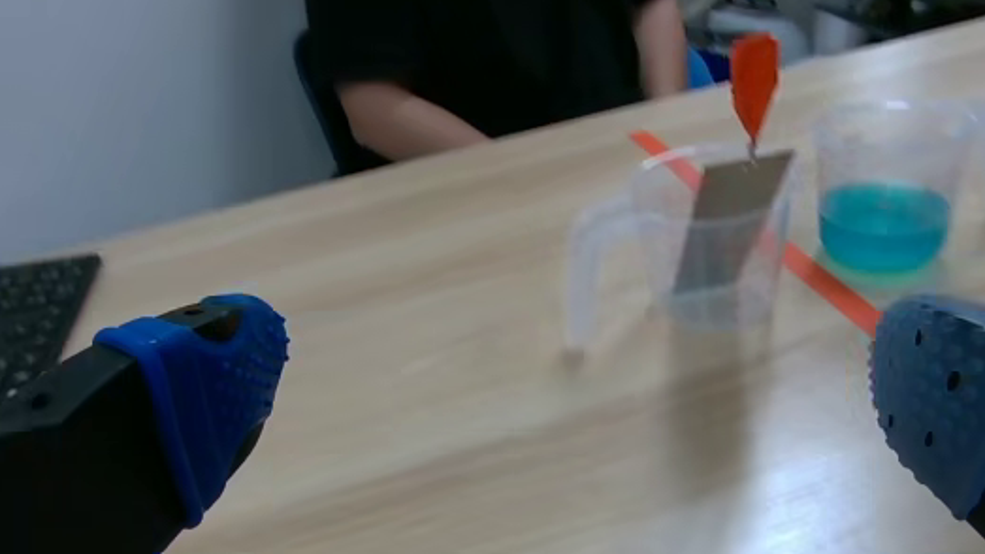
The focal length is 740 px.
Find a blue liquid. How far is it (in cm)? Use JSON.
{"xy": [876, 225], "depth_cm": 44.9}
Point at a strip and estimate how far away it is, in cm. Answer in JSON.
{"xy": [835, 291], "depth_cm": 46.2}
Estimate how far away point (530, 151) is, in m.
0.71
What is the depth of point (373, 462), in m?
0.40
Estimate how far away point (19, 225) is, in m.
0.71
